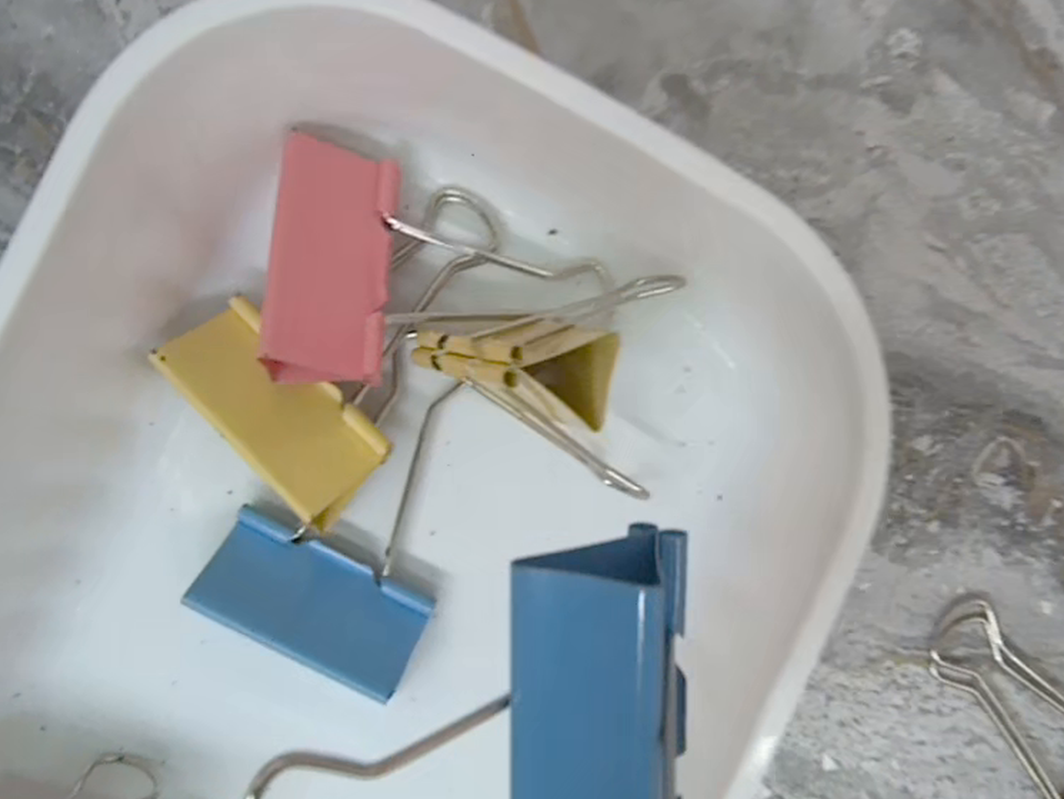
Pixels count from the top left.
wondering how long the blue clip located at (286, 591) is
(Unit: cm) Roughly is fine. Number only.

5

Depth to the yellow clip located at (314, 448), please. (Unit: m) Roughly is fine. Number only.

0.22

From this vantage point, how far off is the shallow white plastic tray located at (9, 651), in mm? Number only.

216

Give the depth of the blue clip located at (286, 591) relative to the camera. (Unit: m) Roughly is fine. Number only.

0.22

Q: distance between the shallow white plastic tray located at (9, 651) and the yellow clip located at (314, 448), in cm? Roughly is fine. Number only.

8

